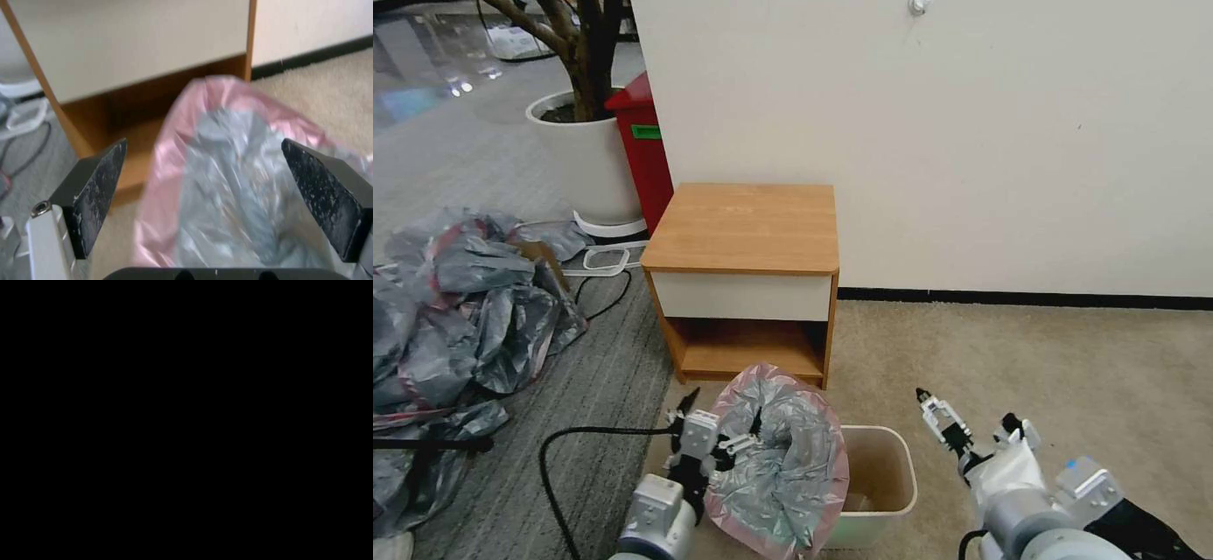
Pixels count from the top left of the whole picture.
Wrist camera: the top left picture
Is point (290, 99) at less than 40 inches from the camera? Return a boolean.
True
Estimate how far point (45, 164) lies from point (109, 109) in the physical scene. (Unit: inches) Spell it out.
Eleven inches
Tell me whether point (74, 70) is closer to the camera than point (249, 75). Return a boolean.
True
What's the distance to point (45, 164) from the camera position in inches? Spell it out.
Twenty-six inches
